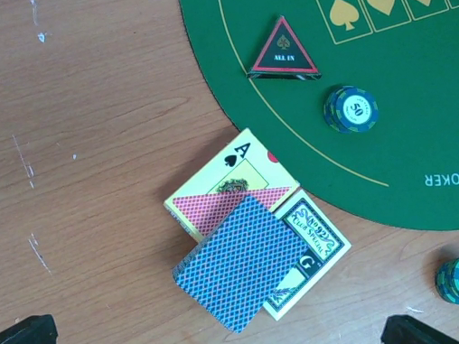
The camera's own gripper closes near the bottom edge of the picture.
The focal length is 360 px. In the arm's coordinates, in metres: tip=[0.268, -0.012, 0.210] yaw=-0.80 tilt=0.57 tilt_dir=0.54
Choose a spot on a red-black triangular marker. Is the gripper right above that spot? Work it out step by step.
Red-black triangular marker: pixel (284, 59)
Spot straight below the gripper: (187, 285)
Error right in the image ≈ 0.086 m
Error up in the image ≈ 0.193 m
Image right, in the arm's axes = (cos(yaw), sin(yaw)) = (cos(-0.80), sin(-0.80)) = (0.697, -0.717)
Image up, in the arm's axes = (-sin(yaw), cos(yaw)) = (0.717, 0.697)
Move = error right · image right + error up · image up = 0.086 · (0.697, -0.717) + 0.193 · (0.717, 0.697) = (0.198, 0.073) m
Target = tip + move = (0.268, -0.012) + (0.198, 0.073) = (0.466, 0.061) m
Distance to move = √(0.198² + 0.073²) = 0.211 m
Lined up (within 0.02 m)? 0.211 ≥ 0.02, so no
